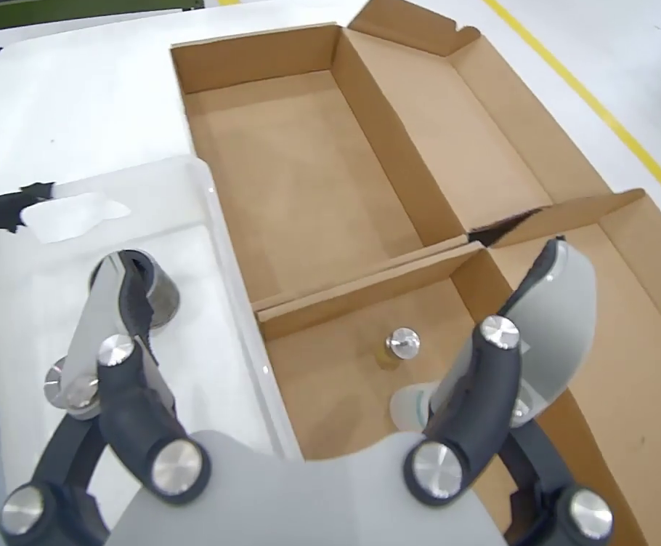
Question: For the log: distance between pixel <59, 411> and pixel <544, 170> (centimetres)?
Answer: Estimated: 57.5 centimetres.

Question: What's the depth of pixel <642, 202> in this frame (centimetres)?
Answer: 37.4 centimetres or so.

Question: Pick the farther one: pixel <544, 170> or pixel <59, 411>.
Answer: That would be pixel <544, 170>.

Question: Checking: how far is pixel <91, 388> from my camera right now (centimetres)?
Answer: That's 8.3 centimetres.

